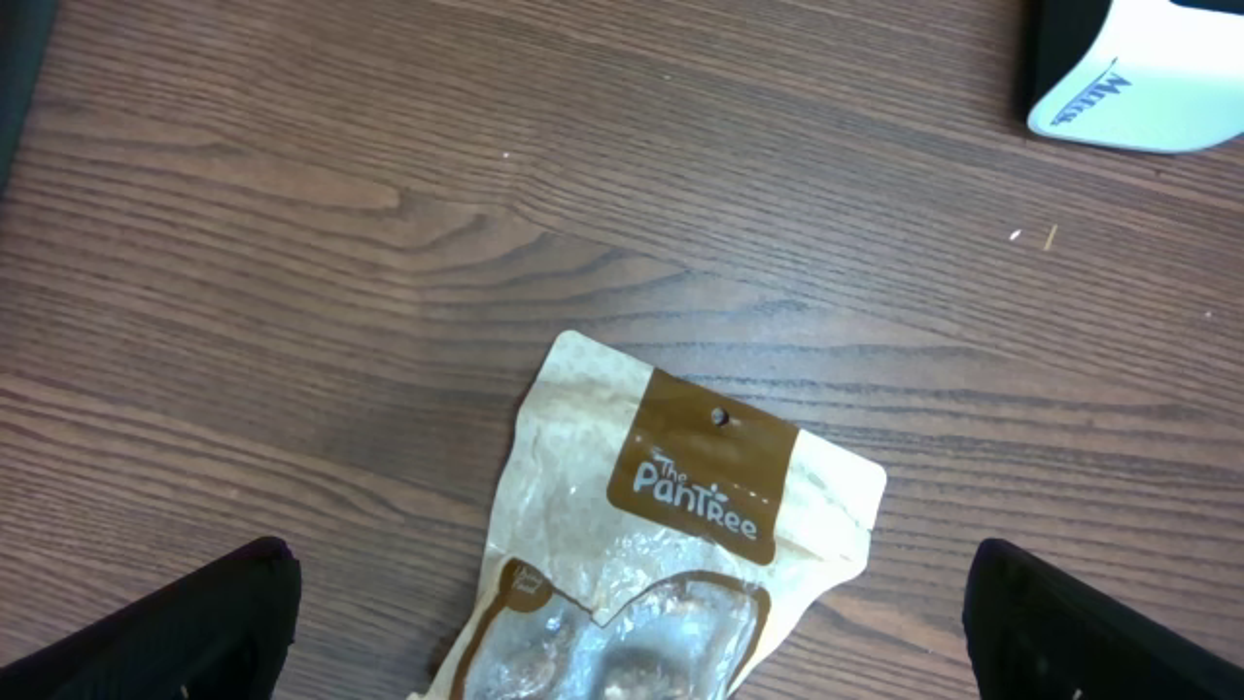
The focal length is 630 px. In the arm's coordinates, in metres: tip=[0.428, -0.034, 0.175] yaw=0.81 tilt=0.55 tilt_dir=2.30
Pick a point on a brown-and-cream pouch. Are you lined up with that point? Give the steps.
Brown-and-cream pouch: pixel (669, 525)
Spot straight below the gripper: (604, 472)
Gap right in the picture ≈ 0.026 m
Gap up in the picture ≈ -0.020 m
Picture right, in the arm's axes = (cos(yaw), sin(yaw)) = (cos(0.81), sin(0.81)) = (0.689, 0.724)
Picture up, in the arm's axes = (-sin(yaw), cos(yaw)) = (-0.724, 0.689)
Move = gap right × picture right + gap up × picture up = 0.026 × (0.689, 0.724) + (-0.020) × (-0.724, 0.689) = (0.032, 0.005) m
Target = tip + move = (0.428, -0.034) + (0.032, 0.005) = (0.460, -0.029) m
Distance to move = √(0.032² + 0.005²) = 0.032 m
Lined up (within 0.02 m)? 0.032 ≥ 0.02, so no
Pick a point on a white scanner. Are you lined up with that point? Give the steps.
White scanner: pixel (1147, 78)
Spot straight below the gripper: (604, 472)
Gap right in the picture ≈ 0.213 m
Gap up in the picture ≈ 0.156 m
Picture right, in the arm's axes = (cos(yaw), sin(yaw)) = (cos(0.81), sin(0.81)) = (0.689, 0.724)
Picture up, in the arm's axes = (-sin(yaw), cos(yaw)) = (-0.724, 0.689)
Move = gap right × picture right + gap up × picture up = 0.213 × (0.689, 0.724) + 0.156 × (-0.724, 0.689) = (0.034, 0.262) m
Target = tip + move = (0.428, -0.034) + (0.034, 0.262) = (0.462, 0.228) m
Distance to move = √(0.034² + 0.262²) = 0.264 m
Lined up (within 0.02 m)? 0.264 ≥ 0.02, so no
